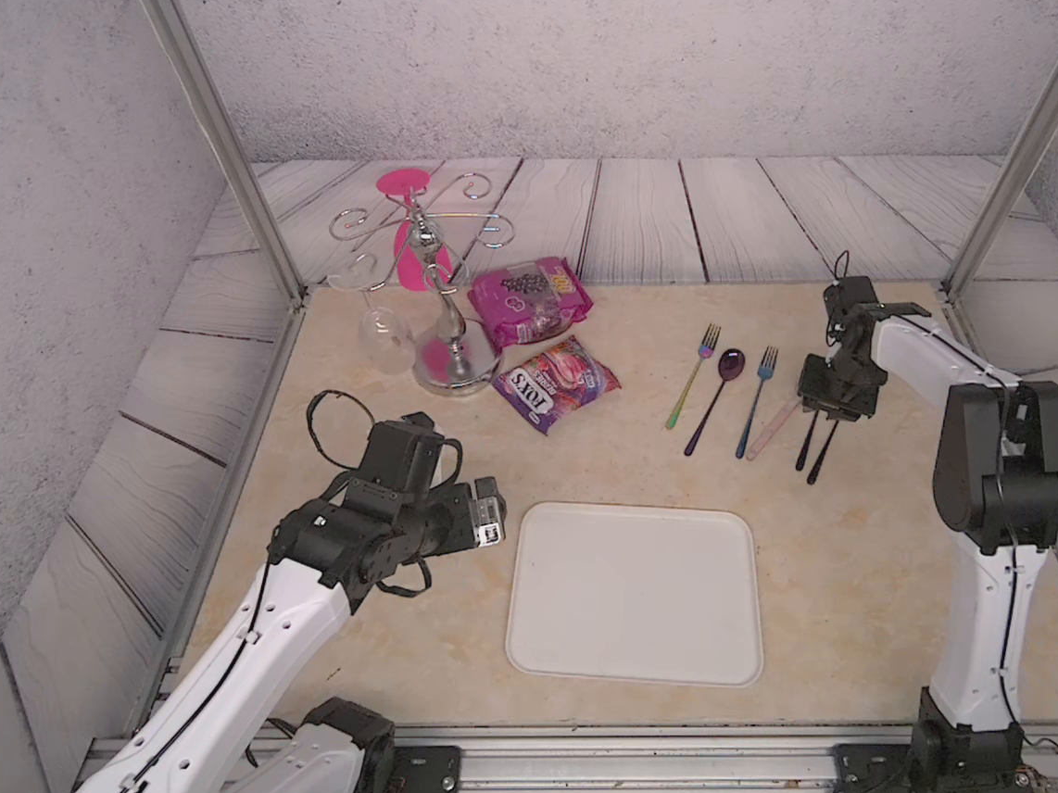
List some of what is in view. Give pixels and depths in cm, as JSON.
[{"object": "rainbow purple spoon", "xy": [730, 366], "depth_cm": 110.9}, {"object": "blue fork", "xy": [768, 360], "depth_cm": 112.6}, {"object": "magenta snack packet", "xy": [537, 298], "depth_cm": 113.3}, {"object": "purple candy packet", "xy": [555, 382], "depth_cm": 107.5}, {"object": "silver glass holder stand", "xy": [455, 356], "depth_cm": 111.9}, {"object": "rainbow green fork", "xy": [706, 350], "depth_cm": 114.5}]
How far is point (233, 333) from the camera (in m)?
1.077
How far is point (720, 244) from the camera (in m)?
1.204
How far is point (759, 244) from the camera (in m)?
1.206
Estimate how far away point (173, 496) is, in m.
0.916
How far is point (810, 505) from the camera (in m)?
0.968
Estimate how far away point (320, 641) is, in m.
0.510
